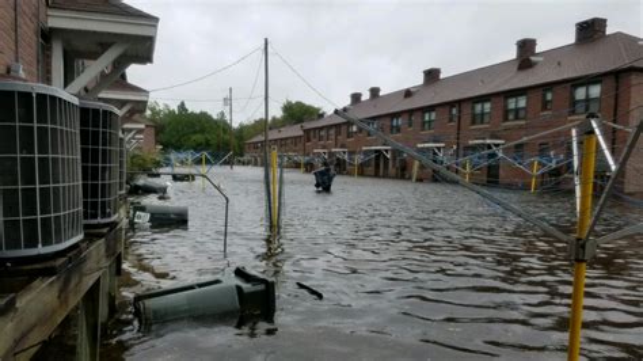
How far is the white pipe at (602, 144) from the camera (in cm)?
361.1
